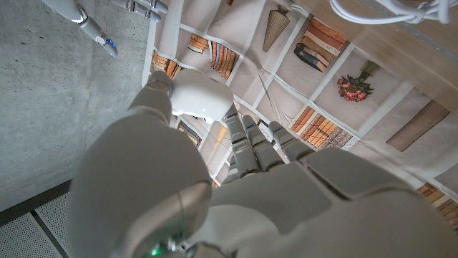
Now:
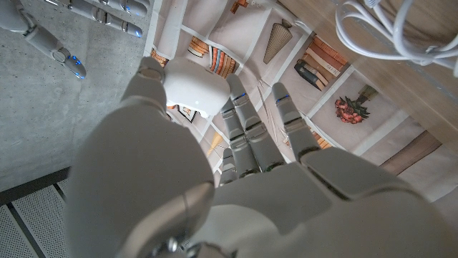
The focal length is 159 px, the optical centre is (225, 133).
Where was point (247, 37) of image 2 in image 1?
[245, 28]
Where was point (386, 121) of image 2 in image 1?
[391, 95]
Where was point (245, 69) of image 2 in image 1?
[245, 60]
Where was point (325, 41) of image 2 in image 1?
[323, 22]
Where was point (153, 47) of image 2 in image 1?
[154, 49]
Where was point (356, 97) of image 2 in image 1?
[358, 74]
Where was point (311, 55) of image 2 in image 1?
[310, 37]
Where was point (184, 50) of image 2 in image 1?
[184, 48]
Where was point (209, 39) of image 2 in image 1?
[208, 34]
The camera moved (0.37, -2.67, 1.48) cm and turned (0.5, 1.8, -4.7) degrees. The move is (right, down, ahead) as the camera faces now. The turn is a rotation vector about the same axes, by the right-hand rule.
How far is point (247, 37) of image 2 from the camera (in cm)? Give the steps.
Same point in image 1: (245, 28)
Lens distortion: small, but non-square pixels can throw off triangulation
Depth ≈ 60.4 cm
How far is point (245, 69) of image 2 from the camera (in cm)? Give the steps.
Same point in image 1: (245, 60)
Lens distortion: small, but non-square pixels can throw off triangulation
Depth ≈ 63.9 cm
